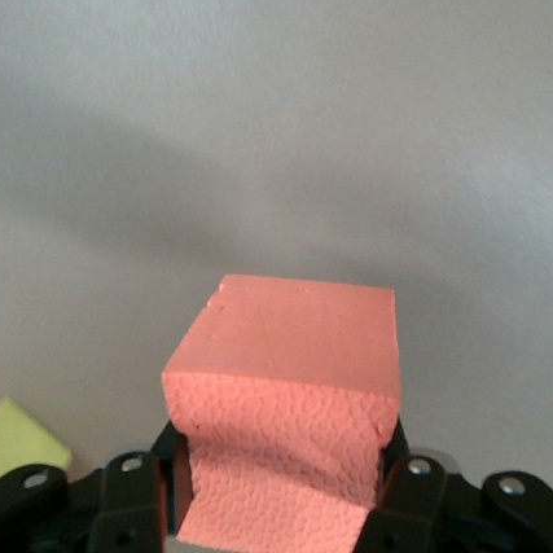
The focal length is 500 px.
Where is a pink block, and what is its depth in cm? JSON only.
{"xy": [282, 374], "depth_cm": 12.8}
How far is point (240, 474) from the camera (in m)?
0.14
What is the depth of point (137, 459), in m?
0.12
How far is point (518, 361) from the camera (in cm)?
35.1
